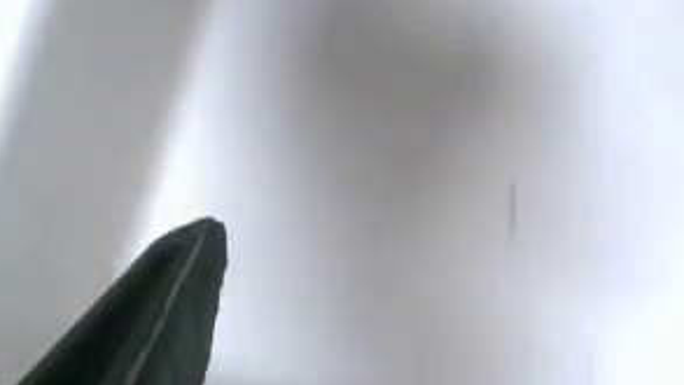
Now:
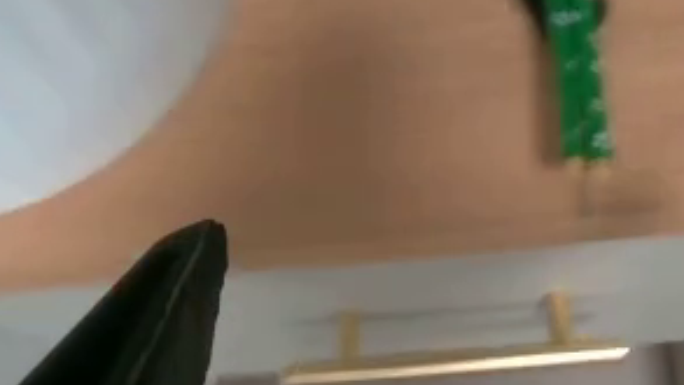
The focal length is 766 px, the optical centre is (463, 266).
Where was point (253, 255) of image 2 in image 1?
out of view
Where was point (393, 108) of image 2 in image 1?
out of view
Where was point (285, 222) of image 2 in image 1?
out of view
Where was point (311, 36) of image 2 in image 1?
out of view
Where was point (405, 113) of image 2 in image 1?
out of view
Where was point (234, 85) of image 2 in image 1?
out of view
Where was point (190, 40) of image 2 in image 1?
out of view
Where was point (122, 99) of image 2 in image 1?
out of view
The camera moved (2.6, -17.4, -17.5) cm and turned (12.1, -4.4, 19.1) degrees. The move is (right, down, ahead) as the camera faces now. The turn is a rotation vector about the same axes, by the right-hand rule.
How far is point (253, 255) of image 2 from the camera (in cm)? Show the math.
In image 1: out of view, so can't triangulate
Depth ~ 20.9 cm
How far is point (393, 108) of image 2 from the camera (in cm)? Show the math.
In image 1: out of view, so can't triangulate
Depth ~ 22.5 cm
